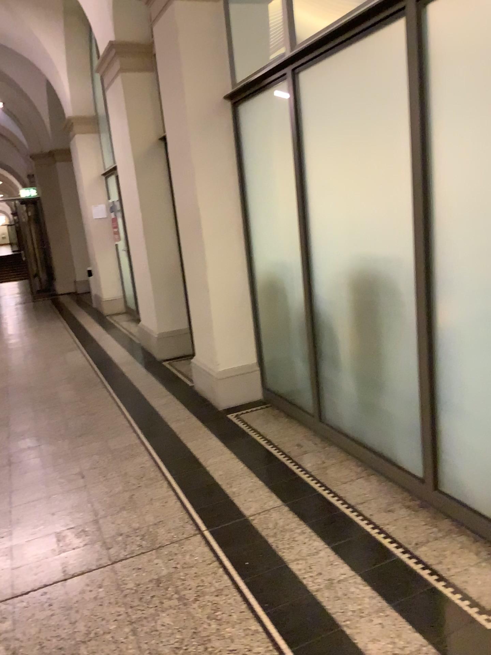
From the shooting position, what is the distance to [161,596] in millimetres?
2104

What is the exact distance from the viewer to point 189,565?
2.26m

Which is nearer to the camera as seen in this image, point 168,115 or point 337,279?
point 337,279

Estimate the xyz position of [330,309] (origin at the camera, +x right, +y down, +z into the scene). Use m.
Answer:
(0.49, -0.06, 3.11)

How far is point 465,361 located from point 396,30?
1.37 meters

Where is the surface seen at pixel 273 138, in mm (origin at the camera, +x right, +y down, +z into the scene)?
(181, -1129, 3375)

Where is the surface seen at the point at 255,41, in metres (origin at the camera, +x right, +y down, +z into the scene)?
(0.08, -1.94, 3.78)

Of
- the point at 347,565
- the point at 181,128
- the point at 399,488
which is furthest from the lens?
the point at 181,128

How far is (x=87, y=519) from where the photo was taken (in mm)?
2695

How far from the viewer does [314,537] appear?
7.74 feet

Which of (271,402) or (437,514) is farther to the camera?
(271,402)

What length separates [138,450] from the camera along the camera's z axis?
3443 mm

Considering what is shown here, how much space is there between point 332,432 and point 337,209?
53.3 inches

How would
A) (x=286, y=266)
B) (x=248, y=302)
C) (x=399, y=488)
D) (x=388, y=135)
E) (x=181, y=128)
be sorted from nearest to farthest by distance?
1. (x=388, y=135)
2. (x=399, y=488)
3. (x=286, y=266)
4. (x=181, y=128)
5. (x=248, y=302)

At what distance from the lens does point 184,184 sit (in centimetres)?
394

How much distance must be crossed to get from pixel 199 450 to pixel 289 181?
1712 millimetres

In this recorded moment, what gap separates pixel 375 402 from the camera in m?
2.82

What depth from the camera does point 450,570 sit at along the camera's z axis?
6.76 ft

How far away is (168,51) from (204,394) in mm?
2437

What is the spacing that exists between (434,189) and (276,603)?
1.70 m

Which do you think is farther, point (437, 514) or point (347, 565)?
point (437, 514)

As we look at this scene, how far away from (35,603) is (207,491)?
0.97 metres

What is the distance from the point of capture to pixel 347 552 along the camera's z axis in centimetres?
223
